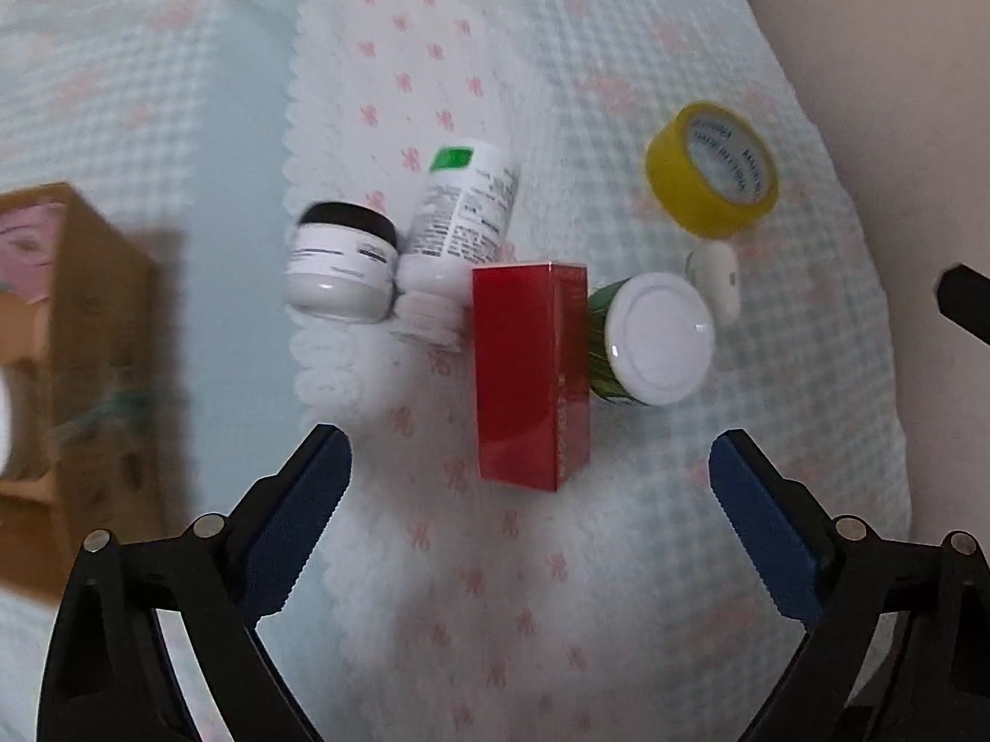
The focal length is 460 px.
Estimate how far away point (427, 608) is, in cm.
18.8
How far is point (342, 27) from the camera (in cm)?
26.6
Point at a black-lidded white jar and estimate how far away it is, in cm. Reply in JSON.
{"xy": [342, 263], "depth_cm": 19.1}
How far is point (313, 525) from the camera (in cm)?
8.2
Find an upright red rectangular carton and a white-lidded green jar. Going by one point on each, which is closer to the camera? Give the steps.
Upright red rectangular carton: pixel (533, 370), depth ≈ 18.5 cm
White-lidded green jar: pixel (656, 338), depth ≈ 22.2 cm
Comparison: 18.5 < 22.2
Answer: upright red rectangular carton
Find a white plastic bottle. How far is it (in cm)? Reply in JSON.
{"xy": [460, 222], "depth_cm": 22.4}
